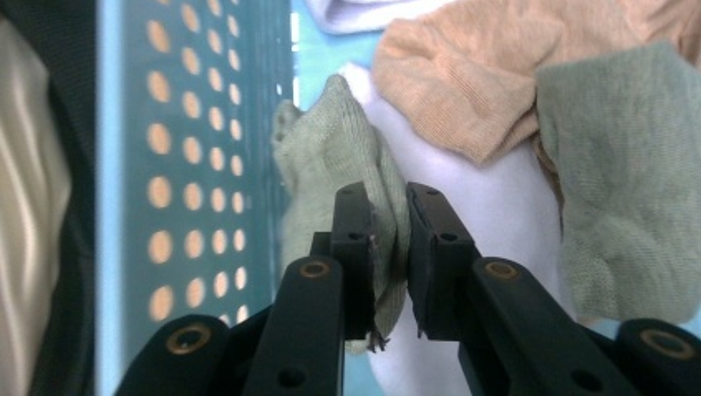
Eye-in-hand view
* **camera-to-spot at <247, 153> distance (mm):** 156
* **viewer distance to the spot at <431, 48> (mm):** 149
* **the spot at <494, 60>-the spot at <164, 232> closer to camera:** spot at <164, 232>
